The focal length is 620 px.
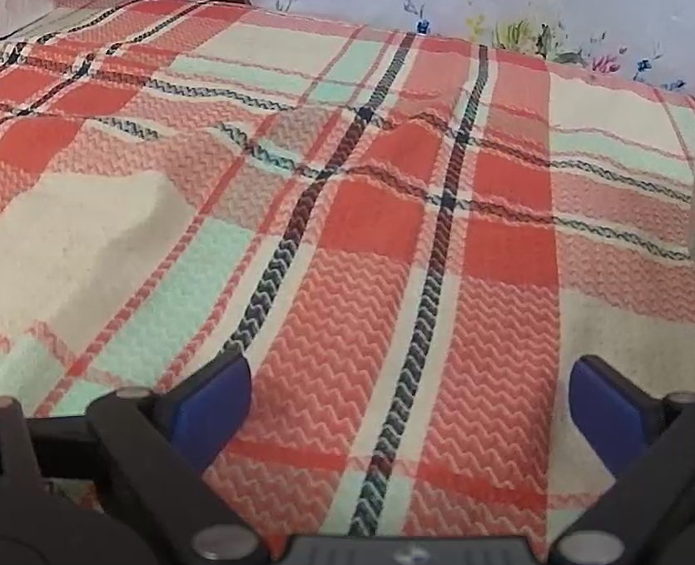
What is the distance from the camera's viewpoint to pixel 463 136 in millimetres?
257

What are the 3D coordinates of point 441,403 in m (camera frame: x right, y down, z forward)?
(0.023, 0.031, 0.153)

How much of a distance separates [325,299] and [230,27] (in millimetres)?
240

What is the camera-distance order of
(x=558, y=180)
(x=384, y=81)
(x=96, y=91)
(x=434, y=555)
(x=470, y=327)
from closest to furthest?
(x=434, y=555) < (x=470, y=327) < (x=558, y=180) < (x=96, y=91) < (x=384, y=81)

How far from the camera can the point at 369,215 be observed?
20.9 centimetres

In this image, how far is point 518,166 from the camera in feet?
0.804

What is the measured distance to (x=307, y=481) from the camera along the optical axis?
13.1 cm

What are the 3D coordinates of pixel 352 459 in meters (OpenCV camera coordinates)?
(0.001, 0.040, 0.137)

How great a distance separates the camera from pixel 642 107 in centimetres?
31.4

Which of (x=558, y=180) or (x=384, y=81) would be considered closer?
(x=558, y=180)

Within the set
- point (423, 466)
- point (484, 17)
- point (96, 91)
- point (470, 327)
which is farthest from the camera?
point (484, 17)

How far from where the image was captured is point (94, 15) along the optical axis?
1.163ft

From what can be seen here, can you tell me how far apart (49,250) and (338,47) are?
215 millimetres

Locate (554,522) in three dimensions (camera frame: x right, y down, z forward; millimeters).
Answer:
(44, 54, 125)

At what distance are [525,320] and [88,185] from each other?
0.498 feet

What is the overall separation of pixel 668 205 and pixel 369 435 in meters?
0.174

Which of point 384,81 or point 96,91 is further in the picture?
point 384,81

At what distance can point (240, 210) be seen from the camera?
0.205m

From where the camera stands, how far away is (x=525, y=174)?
0.241 metres

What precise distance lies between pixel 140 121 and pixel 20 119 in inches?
2.17

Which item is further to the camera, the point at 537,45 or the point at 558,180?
the point at 537,45

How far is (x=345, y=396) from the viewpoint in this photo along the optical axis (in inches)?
6.02

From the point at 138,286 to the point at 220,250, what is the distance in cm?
3.1
